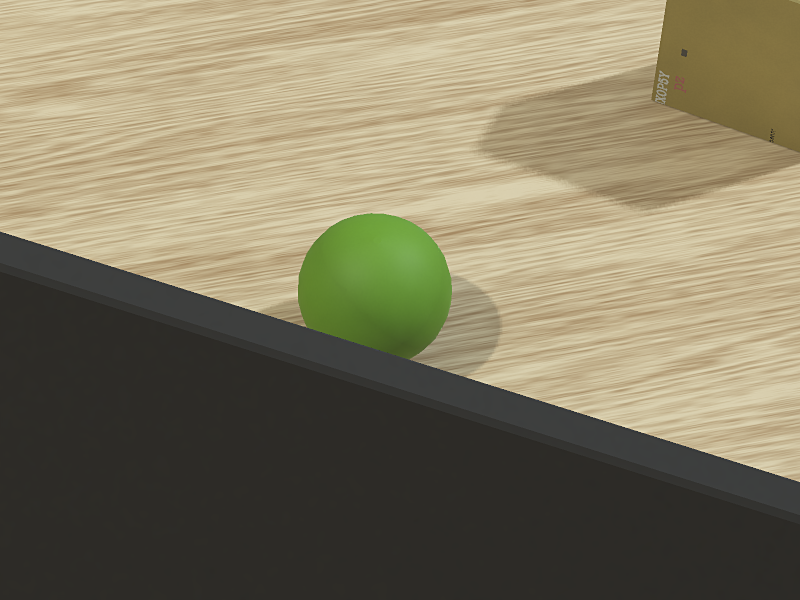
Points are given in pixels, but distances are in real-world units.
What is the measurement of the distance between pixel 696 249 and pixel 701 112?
0.069m

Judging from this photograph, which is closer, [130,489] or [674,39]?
[130,489]

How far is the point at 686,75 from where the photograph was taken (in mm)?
1170

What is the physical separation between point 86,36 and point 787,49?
0.284 meters

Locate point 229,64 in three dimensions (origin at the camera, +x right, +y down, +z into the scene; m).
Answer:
(-0.069, -0.095, 1.193)

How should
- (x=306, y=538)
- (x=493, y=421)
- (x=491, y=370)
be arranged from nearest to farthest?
(x=493, y=421) < (x=306, y=538) < (x=491, y=370)

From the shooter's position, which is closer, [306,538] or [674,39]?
[306,538]

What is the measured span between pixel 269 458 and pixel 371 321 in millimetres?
551

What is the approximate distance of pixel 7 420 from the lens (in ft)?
1.737

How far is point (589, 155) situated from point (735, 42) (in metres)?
0.074

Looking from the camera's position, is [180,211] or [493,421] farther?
[180,211]

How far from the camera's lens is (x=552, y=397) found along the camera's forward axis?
1.094 m

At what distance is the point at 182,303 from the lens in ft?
1.614

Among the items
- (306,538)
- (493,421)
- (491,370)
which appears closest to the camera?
(493,421)

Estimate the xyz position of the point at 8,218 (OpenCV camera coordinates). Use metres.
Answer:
(-0.151, -0.031, 1.138)

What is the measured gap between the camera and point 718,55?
1155 millimetres

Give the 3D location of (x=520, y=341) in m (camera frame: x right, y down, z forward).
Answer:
(0.045, 0.016, 1.110)

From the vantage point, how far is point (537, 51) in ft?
3.952

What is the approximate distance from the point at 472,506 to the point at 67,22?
0.737m

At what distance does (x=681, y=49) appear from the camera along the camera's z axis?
1161mm

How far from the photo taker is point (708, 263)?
3.731 feet

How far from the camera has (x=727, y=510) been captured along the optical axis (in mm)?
474

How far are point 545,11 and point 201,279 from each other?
0.656 ft
